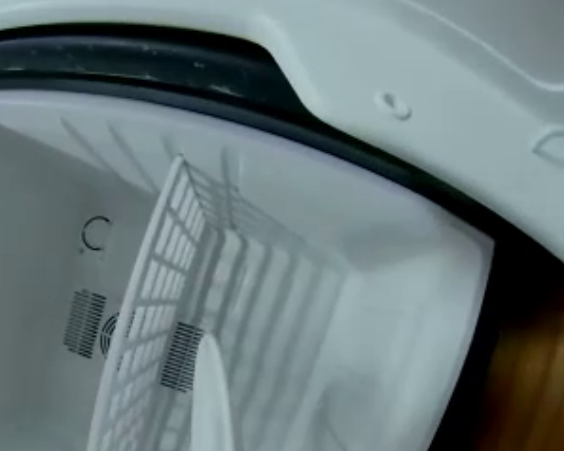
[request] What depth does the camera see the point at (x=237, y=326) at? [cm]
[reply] About 36.0 centimetres
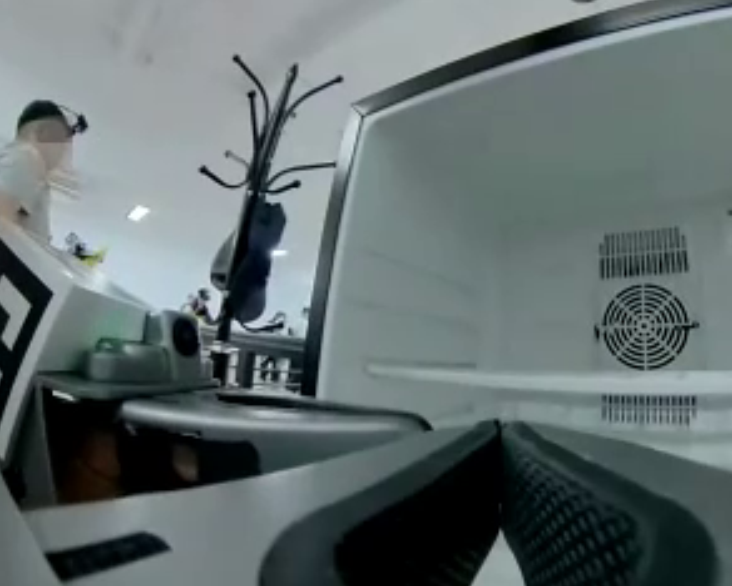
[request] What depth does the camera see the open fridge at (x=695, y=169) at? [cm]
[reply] About 24.3 centimetres
